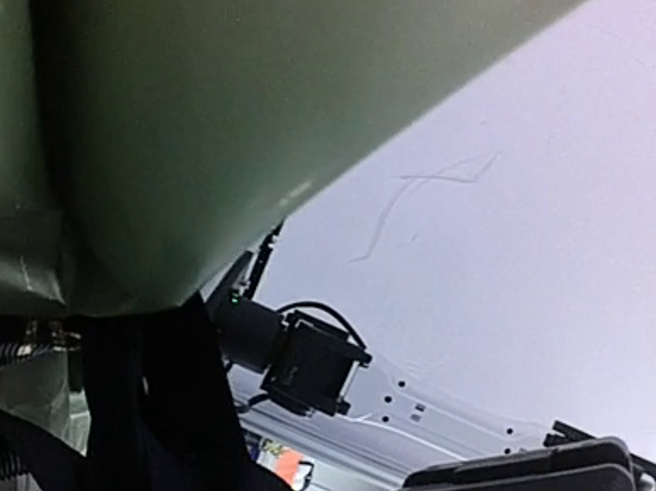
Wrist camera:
ok so the surface at 589,65 and the surface at 389,210, which one is further away from the camera in this shot

It would be the surface at 389,210.

distance from camera to the surface at 490,185?

About 25.2 inches.

For this image, determine the depth of the surface at 4,217.

Maybe 2.8 inches.

How far off is the surface at 499,95 from whoever took this picture?

Its depth is about 23.7 inches.

Tell me the distance from the viewpoint to the surface at 541,424.

Approximately 28.9 inches.

In this picture, how far from the camera is the surface at 75,317?

Its depth is about 3.8 inches.

